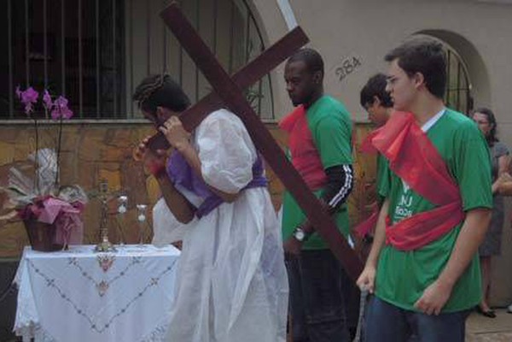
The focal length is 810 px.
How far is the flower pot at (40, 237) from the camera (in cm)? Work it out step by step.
Endpoints: (23, 220), (61, 249)
Real span ≈ 27.1 cm
Span in the image = √((61 − 23)² + (249 − 220)²) = 48 px
Distance from the camera = focal length × real span / span in the image = 810 × 27.1 / 48 = 457.3 cm
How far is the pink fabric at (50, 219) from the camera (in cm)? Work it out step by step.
Endpoints: (19, 212), (82, 212)
Real span ≈ 35.1 cm
Span in the image = 82 − 19 = 63 px
Distance from the camera = focal length × real span / span in the image = 810 × 35.1 / 63 = 451.3 cm
